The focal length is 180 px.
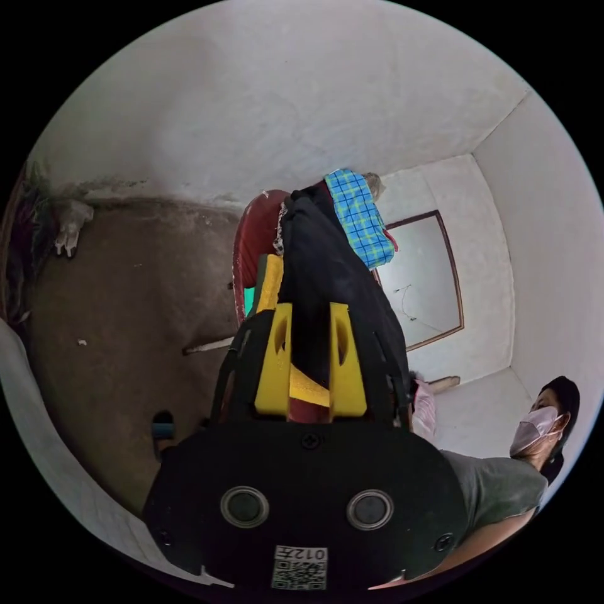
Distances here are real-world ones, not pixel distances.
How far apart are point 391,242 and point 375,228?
0.21 metres

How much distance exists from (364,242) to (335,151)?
2.933 feet

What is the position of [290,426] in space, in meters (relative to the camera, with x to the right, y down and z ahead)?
(-0.005, 0.040, 0.051)

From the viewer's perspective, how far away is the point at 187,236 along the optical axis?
1.03 m

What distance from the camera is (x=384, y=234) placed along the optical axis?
155.1 cm

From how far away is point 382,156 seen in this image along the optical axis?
50.05 inches

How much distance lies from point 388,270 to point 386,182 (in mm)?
1140

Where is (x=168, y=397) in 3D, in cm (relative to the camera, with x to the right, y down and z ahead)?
(-70.9, 46.8, 69.0)

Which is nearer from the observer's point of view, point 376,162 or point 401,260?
point 376,162

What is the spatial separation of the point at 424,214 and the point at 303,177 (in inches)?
61.53

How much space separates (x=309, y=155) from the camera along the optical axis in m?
1.07

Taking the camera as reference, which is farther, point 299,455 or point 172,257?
point 172,257

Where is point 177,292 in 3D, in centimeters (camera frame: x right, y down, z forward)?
(-76.9, -8.9, 90.9)

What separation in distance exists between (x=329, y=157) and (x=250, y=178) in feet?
2.23

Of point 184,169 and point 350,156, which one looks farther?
point 350,156

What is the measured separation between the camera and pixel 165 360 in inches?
29.40

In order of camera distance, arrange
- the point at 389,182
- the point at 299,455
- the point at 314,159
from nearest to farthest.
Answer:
1. the point at 299,455
2. the point at 314,159
3. the point at 389,182

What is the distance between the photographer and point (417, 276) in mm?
2039

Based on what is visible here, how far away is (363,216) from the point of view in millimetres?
1546

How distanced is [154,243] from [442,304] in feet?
10.26

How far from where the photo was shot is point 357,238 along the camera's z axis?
64.68 inches

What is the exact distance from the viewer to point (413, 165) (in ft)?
4.94

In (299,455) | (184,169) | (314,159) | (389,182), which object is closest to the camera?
(299,455)
